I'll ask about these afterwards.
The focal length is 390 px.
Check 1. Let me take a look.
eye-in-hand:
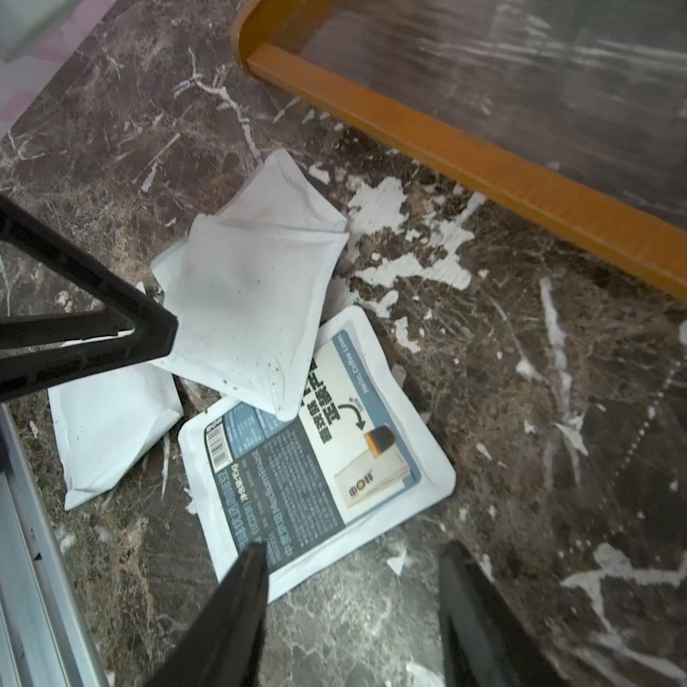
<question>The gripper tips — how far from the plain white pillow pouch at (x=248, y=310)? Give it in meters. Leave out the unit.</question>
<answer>0.151</answer>
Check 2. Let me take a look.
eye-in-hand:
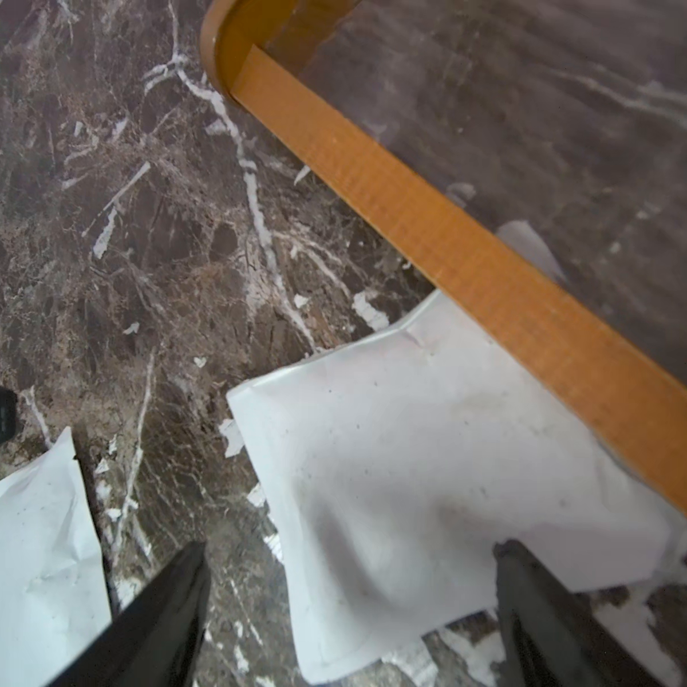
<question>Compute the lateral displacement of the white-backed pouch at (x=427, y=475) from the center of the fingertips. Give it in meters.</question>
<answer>right 0.023</answer>
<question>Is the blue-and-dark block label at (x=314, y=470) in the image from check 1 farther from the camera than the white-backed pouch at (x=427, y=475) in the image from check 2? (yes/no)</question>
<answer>yes</answer>
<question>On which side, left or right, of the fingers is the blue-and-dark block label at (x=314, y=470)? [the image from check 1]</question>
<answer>left</answer>
